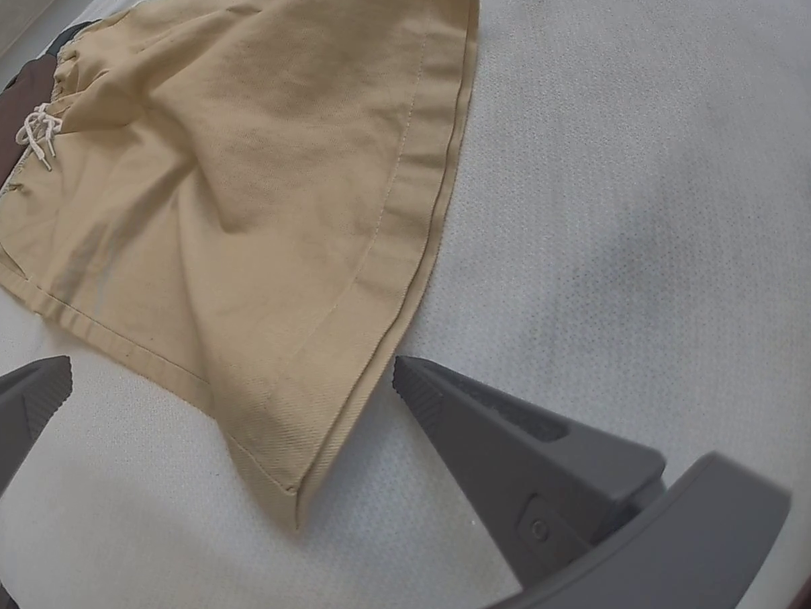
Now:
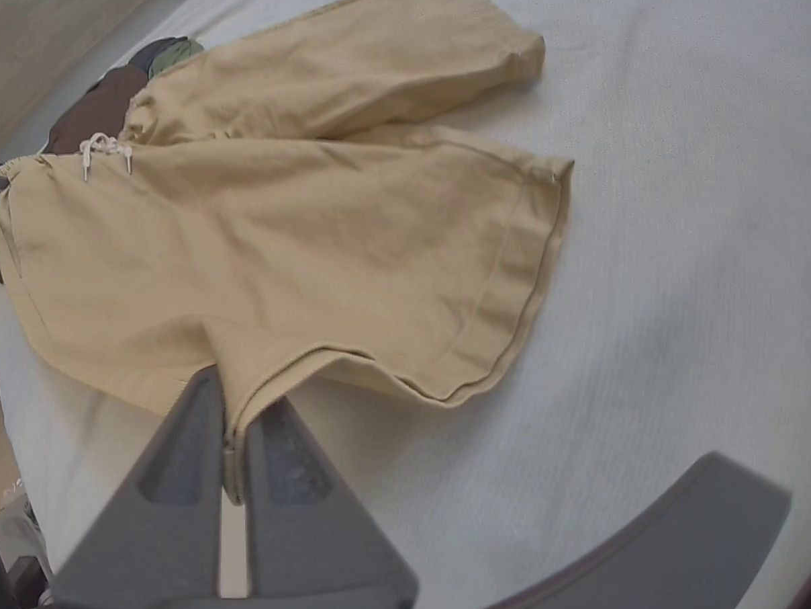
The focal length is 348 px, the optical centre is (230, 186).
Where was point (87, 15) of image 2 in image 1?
[6, 11]
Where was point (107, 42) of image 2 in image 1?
[29, 37]
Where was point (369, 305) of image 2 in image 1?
[270, 262]
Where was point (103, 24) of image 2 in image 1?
[22, 19]
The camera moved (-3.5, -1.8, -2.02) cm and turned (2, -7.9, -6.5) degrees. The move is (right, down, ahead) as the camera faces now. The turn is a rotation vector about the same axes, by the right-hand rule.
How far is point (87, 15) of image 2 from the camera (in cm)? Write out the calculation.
In image 1: (6, 11)
Lens distortion: too large to triangulate
Depth by eye ≈ 96.9 cm
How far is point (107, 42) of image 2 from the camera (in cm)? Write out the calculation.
In image 1: (29, 37)
Lens distortion: too large to triangulate
Depth by eye ≈ 104.1 cm
